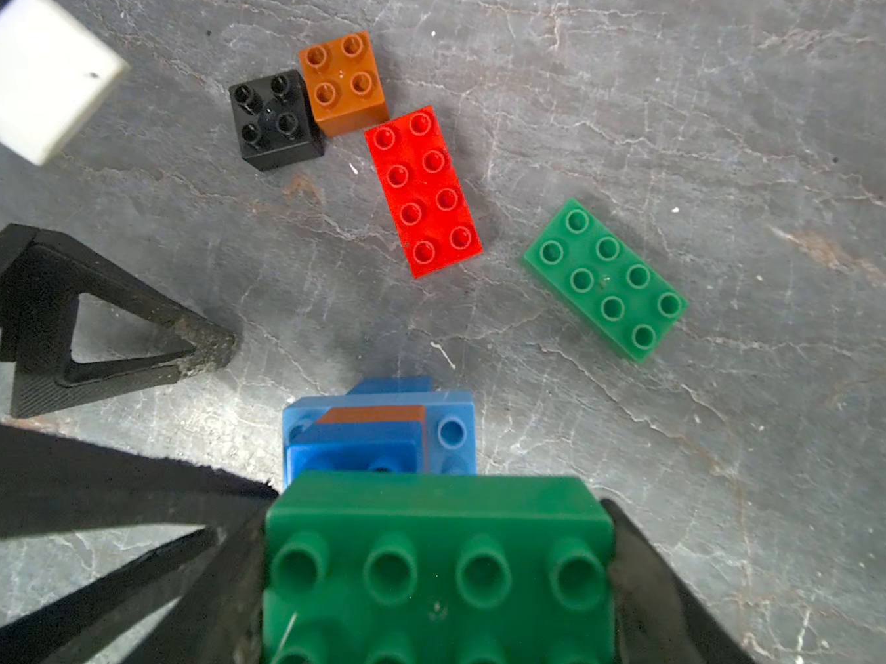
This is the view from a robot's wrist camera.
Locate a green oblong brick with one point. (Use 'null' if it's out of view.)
(x=606, y=279)
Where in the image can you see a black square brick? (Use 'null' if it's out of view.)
(x=274, y=117)
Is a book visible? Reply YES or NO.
NO
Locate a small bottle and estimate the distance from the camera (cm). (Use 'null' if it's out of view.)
null
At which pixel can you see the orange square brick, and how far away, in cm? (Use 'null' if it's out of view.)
(x=342, y=80), 19.2 cm
